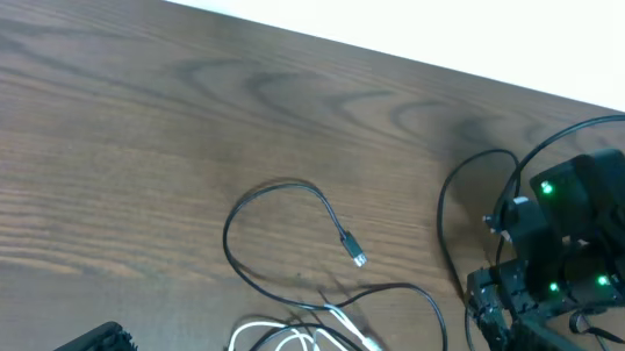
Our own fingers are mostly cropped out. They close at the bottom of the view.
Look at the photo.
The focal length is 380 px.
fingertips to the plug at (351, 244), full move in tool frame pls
1.6 inches right, then 6.9 inches down, then 13.1 inches forward

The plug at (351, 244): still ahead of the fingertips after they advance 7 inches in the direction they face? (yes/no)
yes

